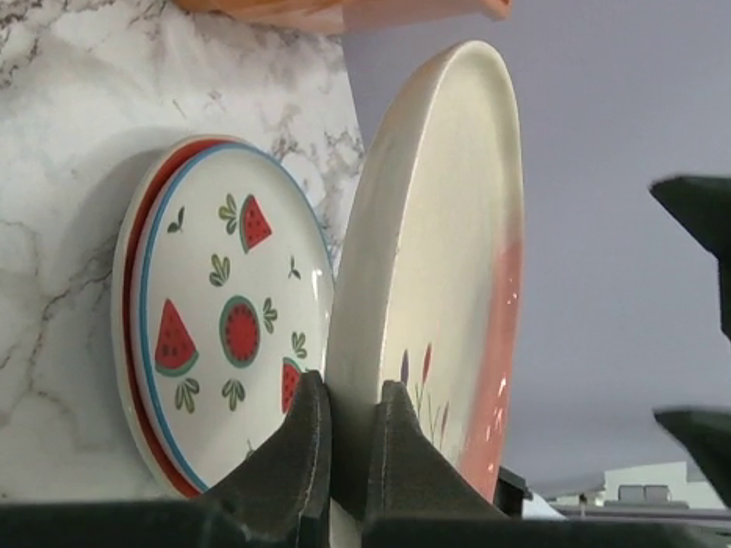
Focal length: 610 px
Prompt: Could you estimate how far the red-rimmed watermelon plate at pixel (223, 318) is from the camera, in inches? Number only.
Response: 13.4

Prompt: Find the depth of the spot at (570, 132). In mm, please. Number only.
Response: 612

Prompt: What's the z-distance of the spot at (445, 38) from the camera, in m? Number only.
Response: 0.606

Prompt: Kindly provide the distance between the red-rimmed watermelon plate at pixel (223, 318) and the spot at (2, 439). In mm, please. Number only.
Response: 128

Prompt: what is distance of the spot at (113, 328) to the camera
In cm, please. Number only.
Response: 26.2

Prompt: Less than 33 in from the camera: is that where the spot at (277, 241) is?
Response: Yep.

